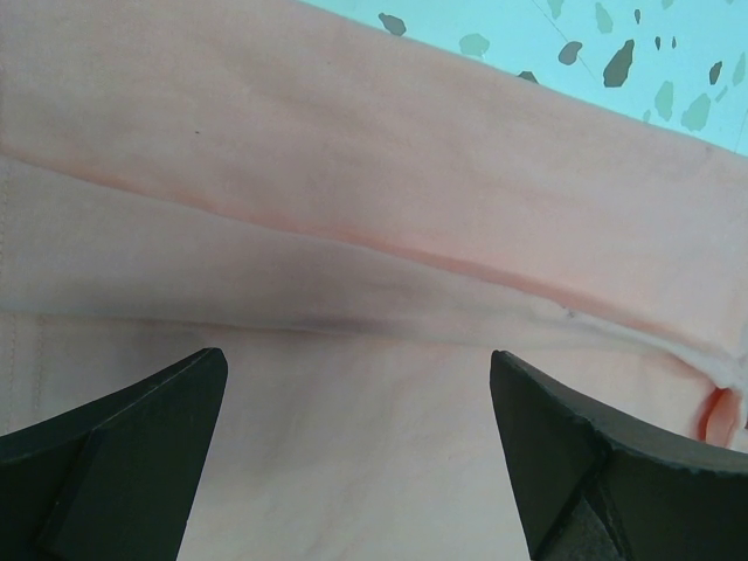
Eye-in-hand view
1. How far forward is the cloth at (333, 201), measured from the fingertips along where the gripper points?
Around 5.8 centimeters
